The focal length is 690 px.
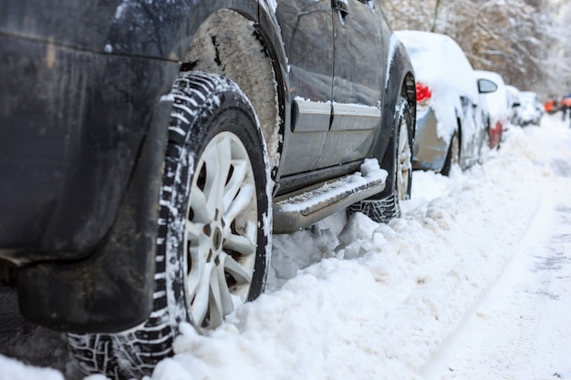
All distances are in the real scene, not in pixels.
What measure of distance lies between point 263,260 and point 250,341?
1.65ft

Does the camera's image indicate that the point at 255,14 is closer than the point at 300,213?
Yes

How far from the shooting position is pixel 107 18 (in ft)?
5.47

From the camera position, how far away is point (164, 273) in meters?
1.80

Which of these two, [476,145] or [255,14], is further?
[476,145]

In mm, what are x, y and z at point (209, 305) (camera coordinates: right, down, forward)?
(-244, 371, 2227)

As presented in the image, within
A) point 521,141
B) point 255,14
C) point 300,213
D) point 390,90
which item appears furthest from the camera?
point 521,141

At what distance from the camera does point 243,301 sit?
7.92ft

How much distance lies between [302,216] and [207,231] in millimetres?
932

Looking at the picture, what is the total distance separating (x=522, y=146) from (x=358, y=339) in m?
13.8

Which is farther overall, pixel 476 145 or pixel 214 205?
pixel 476 145

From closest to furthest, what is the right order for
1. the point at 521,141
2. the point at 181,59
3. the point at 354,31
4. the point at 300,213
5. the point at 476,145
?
1. the point at 181,59
2. the point at 300,213
3. the point at 354,31
4. the point at 476,145
5. the point at 521,141

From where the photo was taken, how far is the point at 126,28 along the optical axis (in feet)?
5.59

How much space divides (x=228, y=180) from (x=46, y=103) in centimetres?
96

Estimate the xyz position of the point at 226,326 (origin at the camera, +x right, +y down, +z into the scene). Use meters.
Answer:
(-0.18, 0.41, 2.11)

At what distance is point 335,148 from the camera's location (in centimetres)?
376

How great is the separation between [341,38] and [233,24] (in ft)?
3.80

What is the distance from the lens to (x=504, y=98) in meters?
15.6

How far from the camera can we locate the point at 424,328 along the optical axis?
2.84m

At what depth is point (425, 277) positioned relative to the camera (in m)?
3.48

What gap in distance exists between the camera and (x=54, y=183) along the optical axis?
161cm

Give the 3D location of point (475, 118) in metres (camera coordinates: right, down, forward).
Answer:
(2.67, -1.00, 9.77)

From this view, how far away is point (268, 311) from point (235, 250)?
26cm
